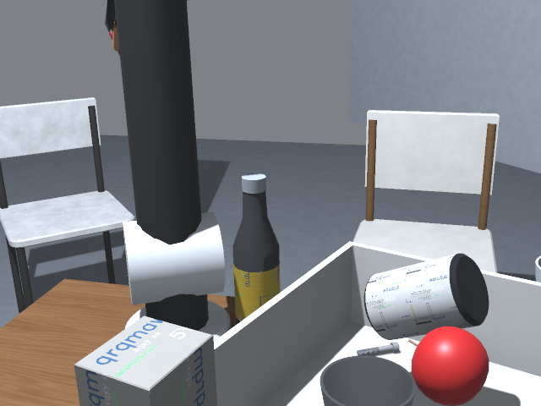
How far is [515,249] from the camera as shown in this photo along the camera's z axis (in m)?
3.041

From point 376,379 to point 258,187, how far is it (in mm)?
263

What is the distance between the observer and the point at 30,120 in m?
2.363

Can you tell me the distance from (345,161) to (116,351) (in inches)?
171.03

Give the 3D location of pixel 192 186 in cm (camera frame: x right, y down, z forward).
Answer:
(-9.4, -2.0, 73.9)

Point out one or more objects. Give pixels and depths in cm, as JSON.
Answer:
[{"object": "bolt", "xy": [379, 349], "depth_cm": 78.4}, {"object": "bottle", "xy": [254, 251], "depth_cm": 76.1}]

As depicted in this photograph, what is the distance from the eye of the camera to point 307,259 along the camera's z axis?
9.814 feet

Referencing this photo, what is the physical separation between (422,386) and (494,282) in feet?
0.696

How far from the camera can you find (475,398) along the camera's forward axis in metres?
0.700

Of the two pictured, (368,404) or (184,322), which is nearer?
(368,404)

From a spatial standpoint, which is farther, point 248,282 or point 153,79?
point 248,282

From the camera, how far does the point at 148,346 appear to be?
1.405 ft

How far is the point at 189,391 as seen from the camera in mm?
424

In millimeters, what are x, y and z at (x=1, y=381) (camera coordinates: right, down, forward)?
(-332, 220, 758)

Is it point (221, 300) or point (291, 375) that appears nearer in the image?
point (291, 375)

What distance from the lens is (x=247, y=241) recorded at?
0.763 meters

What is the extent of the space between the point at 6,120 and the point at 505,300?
2083 mm

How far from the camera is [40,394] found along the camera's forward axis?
2.395ft
